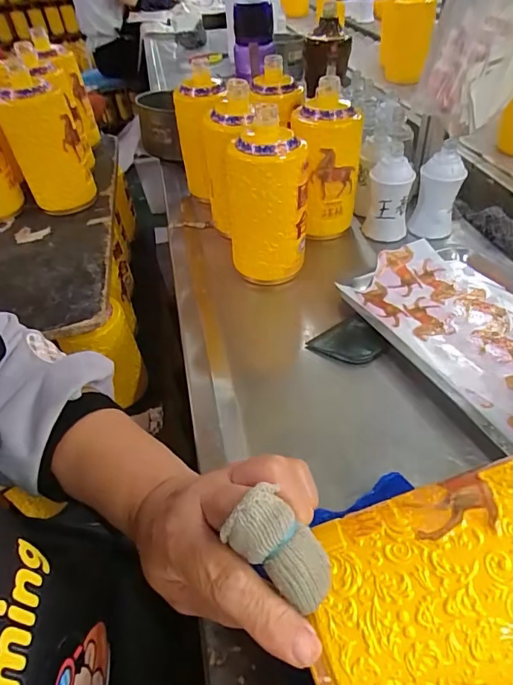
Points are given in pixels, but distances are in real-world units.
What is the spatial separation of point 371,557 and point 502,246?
0.53m

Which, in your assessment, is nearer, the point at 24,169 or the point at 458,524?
the point at 458,524

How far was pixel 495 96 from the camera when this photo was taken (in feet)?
1.69

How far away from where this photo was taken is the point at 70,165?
0.62 metres

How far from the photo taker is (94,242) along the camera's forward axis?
587 mm

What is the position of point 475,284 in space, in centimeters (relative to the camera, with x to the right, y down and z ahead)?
(25.7, -6.8, 52.1)

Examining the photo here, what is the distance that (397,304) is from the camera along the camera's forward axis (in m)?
0.51

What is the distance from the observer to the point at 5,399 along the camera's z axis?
302mm

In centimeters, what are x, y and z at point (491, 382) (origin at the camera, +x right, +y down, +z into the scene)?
(22.3, 3.8, 42.1)

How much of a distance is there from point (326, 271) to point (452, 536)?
1.451ft

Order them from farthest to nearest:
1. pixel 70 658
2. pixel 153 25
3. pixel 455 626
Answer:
pixel 153 25, pixel 70 658, pixel 455 626

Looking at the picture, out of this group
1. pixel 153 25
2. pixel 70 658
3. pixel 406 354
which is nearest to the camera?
pixel 70 658

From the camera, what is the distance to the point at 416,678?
0.18 m

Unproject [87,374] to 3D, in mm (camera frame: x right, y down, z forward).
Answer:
(-122, 23, 320)

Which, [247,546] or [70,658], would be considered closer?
[247,546]

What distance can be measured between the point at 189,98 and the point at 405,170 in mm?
313

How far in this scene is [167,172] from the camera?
2.664 ft

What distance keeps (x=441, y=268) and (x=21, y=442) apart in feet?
1.59

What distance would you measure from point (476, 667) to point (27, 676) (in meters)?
0.19

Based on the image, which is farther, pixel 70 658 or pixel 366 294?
pixel 366 294

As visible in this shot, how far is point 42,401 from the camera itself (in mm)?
302

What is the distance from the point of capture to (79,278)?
1.734ft

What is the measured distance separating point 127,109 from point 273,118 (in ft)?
7.43
